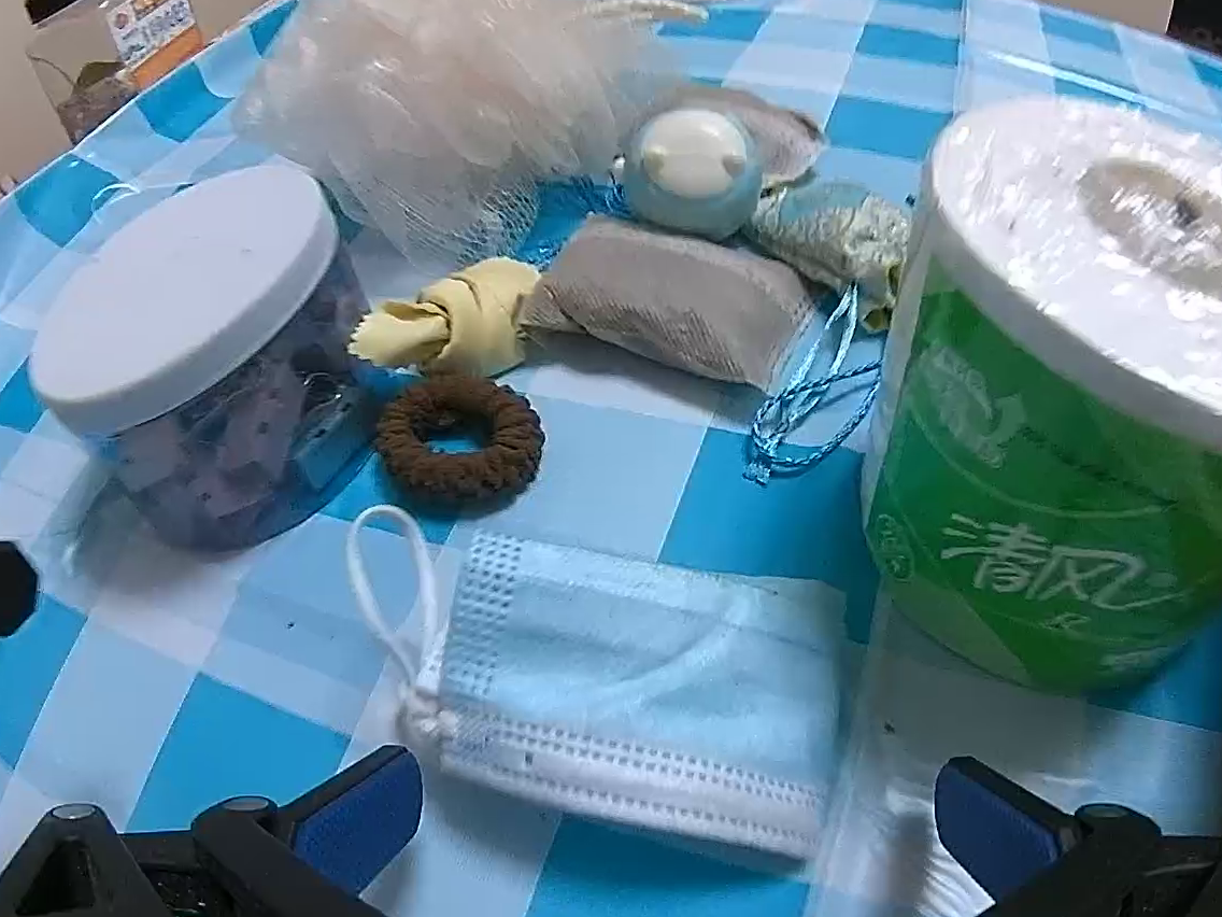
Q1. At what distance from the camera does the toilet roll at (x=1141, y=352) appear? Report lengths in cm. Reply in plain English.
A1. From the viewpoint of this photo, the toilet roll at (x=1141, y=352) is 9.9 centimeters away.

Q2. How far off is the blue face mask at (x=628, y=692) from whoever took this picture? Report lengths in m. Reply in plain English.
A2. The depth of the blue face mask at (x=628, y=692) is 0.150 meters.

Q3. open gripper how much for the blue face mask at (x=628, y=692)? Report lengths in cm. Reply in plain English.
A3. The blue face mask at (x=628, y=692) measures 5.0 centimeters across.

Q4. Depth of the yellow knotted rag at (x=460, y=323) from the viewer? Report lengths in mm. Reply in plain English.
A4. The estimated depth of the yellow knotted rag at (x=460, y=323) from the camera is 220 millimeters.

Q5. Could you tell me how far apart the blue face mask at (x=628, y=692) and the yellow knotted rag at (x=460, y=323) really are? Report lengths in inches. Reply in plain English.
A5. The real-world distance between the blue face mask at (x=628, y=692) and the yellow knotted rag at (x=460, y=323) is approximately 5.1 inches.

